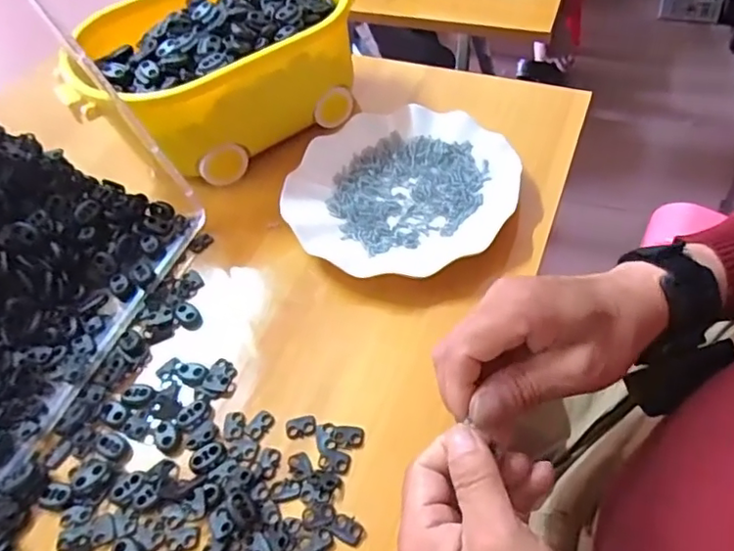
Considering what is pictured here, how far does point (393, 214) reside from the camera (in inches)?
18.85

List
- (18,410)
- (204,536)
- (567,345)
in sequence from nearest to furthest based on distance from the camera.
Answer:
(567,345) < (204,536) < (18,410)

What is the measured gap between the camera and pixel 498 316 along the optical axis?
28.8 centimetres

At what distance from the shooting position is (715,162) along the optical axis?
3.773ft

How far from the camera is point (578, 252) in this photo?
1.02 m

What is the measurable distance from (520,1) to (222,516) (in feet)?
2.06

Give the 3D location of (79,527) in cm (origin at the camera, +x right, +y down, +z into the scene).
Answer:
(-16.0, 14.3, 38.3)

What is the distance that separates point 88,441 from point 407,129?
33.3cm

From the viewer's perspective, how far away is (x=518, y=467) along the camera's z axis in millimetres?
299

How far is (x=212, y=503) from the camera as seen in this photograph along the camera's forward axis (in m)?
0.37

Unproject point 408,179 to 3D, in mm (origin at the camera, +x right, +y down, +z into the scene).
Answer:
(39, -83, 501)

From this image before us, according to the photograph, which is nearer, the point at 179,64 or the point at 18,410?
the point at 18,410

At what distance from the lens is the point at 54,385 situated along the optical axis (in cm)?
43.4

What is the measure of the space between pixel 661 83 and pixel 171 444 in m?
1.34

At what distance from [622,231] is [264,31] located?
76.5 centimetres

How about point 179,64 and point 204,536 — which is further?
point 179,64

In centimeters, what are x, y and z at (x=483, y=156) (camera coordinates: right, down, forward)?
(10.2, -10.3, 48.7)

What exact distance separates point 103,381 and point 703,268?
392 mm

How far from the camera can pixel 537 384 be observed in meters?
0.29

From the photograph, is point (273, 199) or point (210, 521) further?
point (273, 199)

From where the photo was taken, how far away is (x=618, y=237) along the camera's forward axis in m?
1.00

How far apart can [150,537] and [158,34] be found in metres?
0.39

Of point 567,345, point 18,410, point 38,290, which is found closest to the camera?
point 567,345
